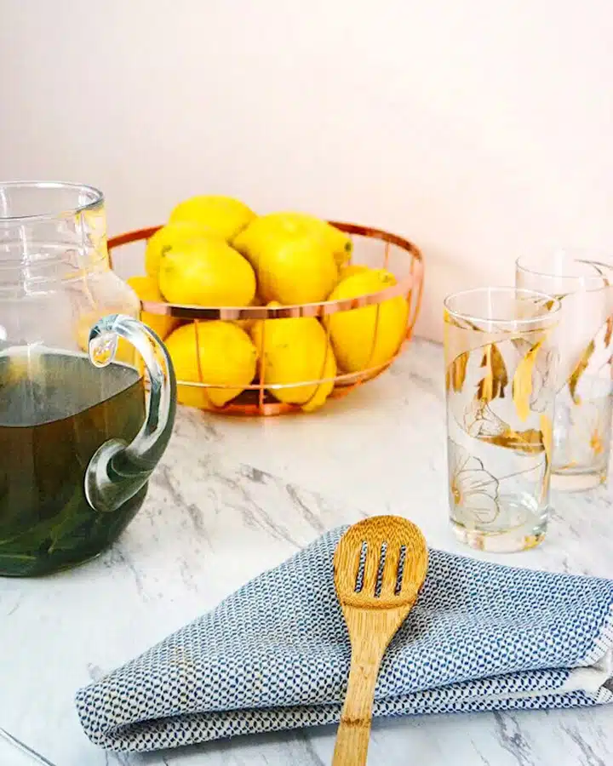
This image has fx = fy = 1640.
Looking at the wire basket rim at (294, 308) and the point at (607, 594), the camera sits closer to the point at (607, 594).
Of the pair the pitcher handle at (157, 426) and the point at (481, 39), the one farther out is the point at (481, 39).
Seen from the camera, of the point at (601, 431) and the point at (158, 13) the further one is the point at (158, 13).
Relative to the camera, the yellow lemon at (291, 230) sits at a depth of 4.2 ft.
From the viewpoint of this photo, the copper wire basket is 4.3 ft away.
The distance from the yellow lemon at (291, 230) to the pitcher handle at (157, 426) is 1.0 ft.
